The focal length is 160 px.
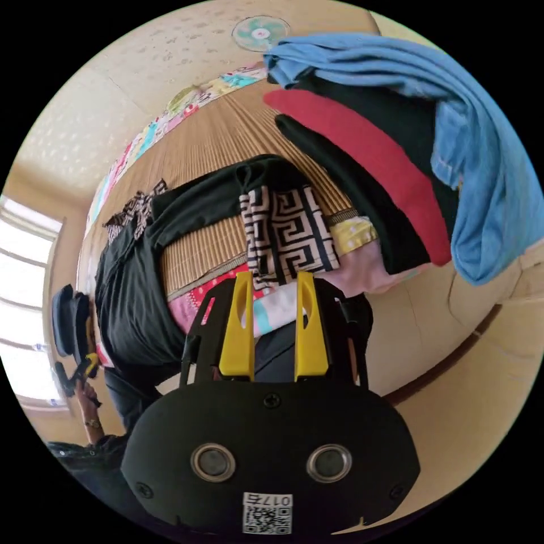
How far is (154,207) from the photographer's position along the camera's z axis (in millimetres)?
340

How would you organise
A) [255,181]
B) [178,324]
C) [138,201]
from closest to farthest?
[255,181] → [178,324] → [138,201]

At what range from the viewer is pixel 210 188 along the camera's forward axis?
314 mm

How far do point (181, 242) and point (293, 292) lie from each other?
0.917 ft

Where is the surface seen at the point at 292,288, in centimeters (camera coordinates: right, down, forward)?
(3.2, 1.7, 27.0)

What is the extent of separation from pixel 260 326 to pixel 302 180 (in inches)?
10.87

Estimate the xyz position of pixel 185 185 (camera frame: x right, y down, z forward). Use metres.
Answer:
(-0.229, -0.244, 0.337)

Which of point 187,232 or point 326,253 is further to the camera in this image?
point 187,232

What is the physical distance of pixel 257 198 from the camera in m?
0.22

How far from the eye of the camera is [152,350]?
0.34 m

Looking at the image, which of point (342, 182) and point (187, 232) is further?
point (187, 232)

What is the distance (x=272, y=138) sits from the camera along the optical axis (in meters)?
0.34

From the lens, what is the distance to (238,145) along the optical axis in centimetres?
36.5

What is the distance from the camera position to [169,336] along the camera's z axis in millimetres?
322

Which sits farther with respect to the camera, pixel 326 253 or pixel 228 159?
pixel 228 159

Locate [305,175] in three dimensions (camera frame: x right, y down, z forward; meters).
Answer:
(0.061, -0.197, 0.266)

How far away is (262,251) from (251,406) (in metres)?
0.21

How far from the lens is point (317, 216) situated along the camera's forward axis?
0.24 meters

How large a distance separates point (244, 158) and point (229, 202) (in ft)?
0.54

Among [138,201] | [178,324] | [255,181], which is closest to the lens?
[255,181]

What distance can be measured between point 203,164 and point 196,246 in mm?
296

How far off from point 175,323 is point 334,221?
1.272 ft

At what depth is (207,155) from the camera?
0.40 m
